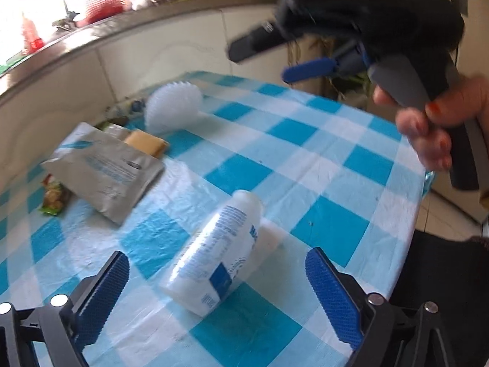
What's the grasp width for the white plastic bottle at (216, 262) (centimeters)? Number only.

4.1

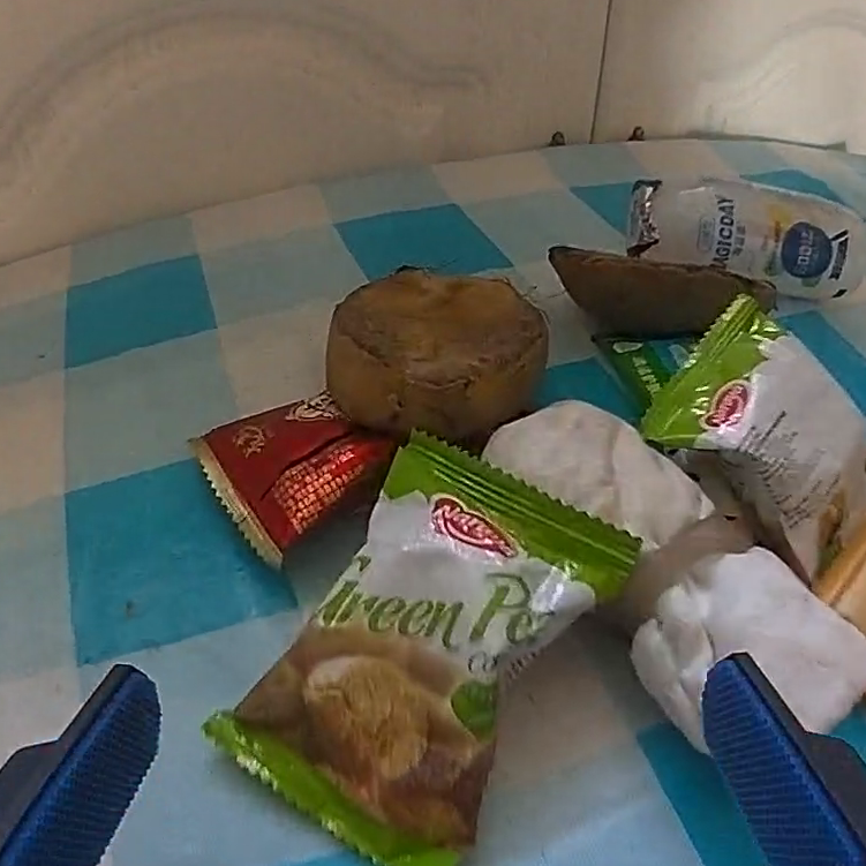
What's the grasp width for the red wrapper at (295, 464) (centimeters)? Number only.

3.7

